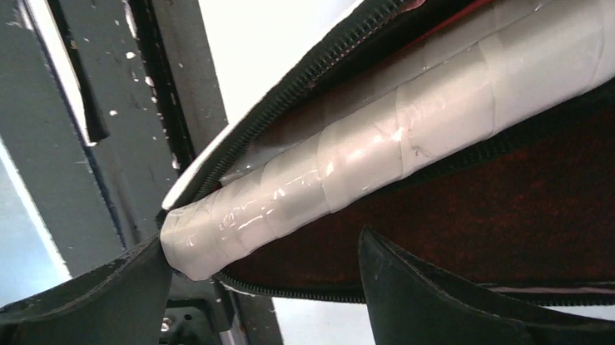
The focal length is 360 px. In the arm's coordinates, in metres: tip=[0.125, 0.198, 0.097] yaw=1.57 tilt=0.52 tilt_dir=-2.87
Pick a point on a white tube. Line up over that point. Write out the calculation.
White tube: pixel (551, 56)
Spot straight below the gripper: (289, 169)
Gap right in the image ≈ 0.080 m
Gap up in the image ≈ 0.071 m
Image right, in the arm's axes = (cos(yaw), sin(yaw)) = (cos(1.57), sin(1.57)) = (0.001, 1.000)
Image up, in the arm's axes = (-sin(yaw), cos(yaw)) = (-1.000, 0.001)
Move = gap right × image right + gap up × image up = 0.080 × (0.001, 1.000) + 0.071 × (-1.000, 0.001) = (-0.071, 0.080) m
Goal = tip + move = (0.125, 0.198) + (-0.071, 0.080) = (0.054, 0.278) m
Distance to move = √((-0.071)² + 0.080²) = 0.107 m
Lined up before moving (within 0.02 m)? 0.107 ≥ 0.02, so no
